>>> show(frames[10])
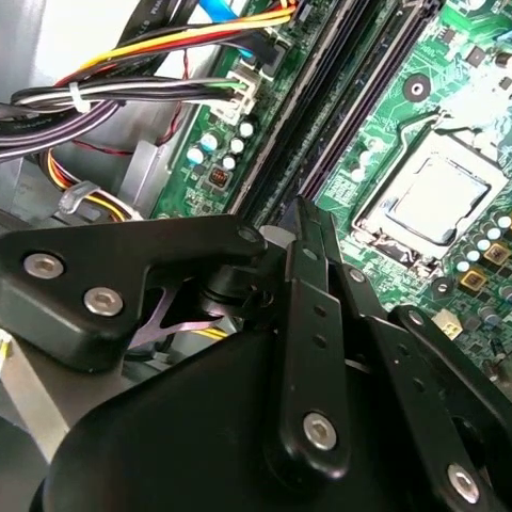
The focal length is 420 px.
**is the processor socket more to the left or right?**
right

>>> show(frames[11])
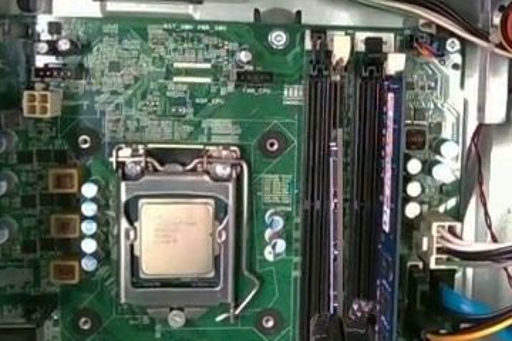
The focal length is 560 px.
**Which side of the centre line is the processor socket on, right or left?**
left

